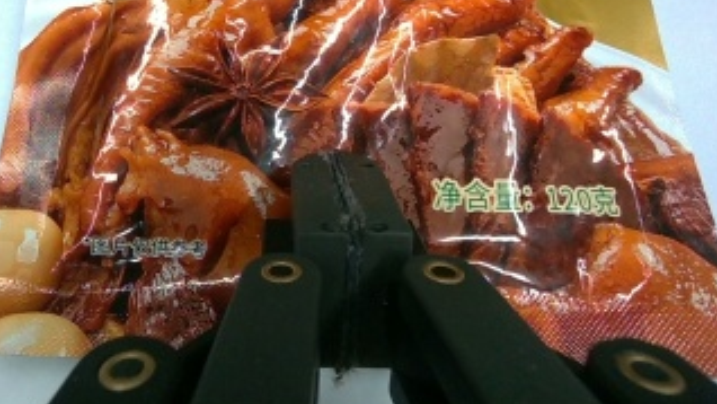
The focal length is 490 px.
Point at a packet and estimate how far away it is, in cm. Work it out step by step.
Pixel: (415, 30)
Opposite edges: (9, 113), (681, 134)
Apparent span = √((681 − 9)² + (134 − 113)²) = 672 px
Physical span ≈ 16.4 cm
Distance = focal length × physical span ÷ apparent span = 490 × 16.4 ÷ 672 = 12.0 cm
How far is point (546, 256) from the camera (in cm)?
10.9
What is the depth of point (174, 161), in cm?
11.1
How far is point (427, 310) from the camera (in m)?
0.063
